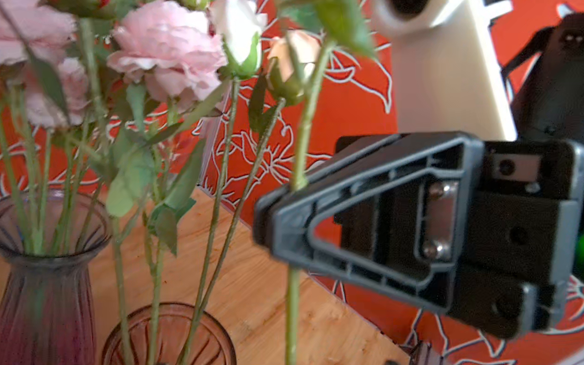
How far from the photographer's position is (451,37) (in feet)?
0.498

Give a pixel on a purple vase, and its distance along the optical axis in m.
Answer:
(41, 307), 0.278 m

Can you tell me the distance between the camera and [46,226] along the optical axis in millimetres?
292

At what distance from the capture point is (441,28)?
0.154 meters

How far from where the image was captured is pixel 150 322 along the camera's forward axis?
24.6 cm

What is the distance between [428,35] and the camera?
15.7 centimetres

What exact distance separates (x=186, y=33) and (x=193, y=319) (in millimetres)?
207

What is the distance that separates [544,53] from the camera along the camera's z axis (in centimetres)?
18.5

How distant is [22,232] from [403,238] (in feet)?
1.067

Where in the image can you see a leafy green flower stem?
(291, 297)

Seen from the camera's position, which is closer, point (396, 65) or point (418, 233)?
point (418, 233)

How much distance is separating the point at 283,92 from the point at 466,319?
8.32 inches

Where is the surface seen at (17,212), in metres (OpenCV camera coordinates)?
(-0.254, 0.026, 0.272)

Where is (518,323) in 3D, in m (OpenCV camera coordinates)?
(0.086, 0.050, 0.122)

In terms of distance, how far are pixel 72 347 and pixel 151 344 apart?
14.7 centimetres

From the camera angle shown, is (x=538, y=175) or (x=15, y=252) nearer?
(x=538, y=175)

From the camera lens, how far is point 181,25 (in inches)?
7.99

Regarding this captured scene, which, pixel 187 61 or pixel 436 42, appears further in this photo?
pixel 187 61

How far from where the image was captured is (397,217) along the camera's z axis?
13.5 centimetres
